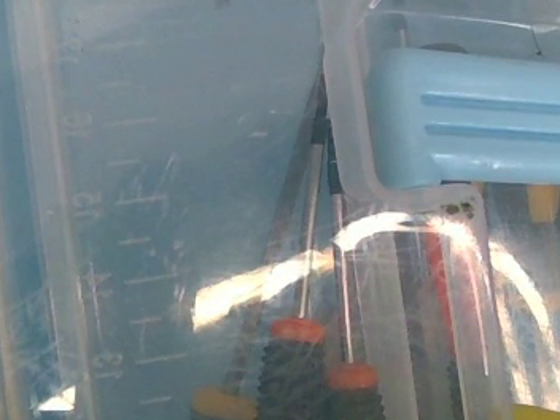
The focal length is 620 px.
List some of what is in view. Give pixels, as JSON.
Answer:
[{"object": "blue handle", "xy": [551, 132]}]

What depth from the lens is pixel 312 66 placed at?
0.213 metres

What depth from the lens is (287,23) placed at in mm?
215

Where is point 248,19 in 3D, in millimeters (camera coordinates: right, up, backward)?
(-11, 66, -214)

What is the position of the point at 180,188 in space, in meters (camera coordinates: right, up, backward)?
(-0.034, 0.007, -0.208)

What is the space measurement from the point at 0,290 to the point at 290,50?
124 millimetres

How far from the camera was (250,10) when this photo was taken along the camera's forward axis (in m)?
0.214

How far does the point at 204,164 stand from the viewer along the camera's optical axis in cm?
20.9

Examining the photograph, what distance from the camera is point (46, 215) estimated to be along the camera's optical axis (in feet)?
0.642

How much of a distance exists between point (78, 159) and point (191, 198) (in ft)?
0.129

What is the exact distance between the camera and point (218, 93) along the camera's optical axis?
0.692ft

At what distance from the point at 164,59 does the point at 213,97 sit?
0.83 inches

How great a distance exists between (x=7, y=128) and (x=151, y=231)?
0.058 metres

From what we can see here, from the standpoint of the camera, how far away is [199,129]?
210 millimetres

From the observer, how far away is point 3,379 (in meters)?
0.191
